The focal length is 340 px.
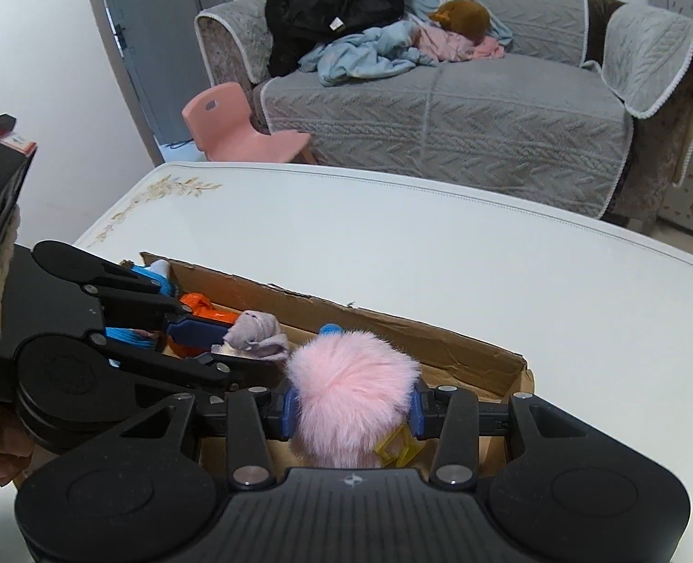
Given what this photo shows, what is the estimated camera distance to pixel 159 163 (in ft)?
3.471

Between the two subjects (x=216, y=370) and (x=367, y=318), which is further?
(x=367, y=318)

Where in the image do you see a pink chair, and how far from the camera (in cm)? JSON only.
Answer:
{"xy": [239, 128], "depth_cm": 85.3}

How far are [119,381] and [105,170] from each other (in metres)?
1.120

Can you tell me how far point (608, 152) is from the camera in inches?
21.44

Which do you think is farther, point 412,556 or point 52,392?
point 52,392

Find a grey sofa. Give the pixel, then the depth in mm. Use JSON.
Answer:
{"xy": [447, 114], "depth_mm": 688}

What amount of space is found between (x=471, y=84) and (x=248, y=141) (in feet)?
1.867

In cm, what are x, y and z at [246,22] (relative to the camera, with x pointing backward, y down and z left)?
(-73.7, -70.0, 26.4)

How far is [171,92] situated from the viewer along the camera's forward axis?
1350mm

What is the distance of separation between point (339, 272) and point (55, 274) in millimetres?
191

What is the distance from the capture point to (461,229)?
0.272m

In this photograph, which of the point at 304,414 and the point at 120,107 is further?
the point at 120,107

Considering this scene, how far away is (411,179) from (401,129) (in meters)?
0.502

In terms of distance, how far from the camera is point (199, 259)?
0.313 m

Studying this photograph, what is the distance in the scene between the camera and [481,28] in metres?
0.717

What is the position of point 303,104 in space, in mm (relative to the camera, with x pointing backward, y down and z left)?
(-811, -446, 105)

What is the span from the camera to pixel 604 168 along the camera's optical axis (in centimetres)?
56.7

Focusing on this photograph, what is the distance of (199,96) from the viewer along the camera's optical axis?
2.398ft
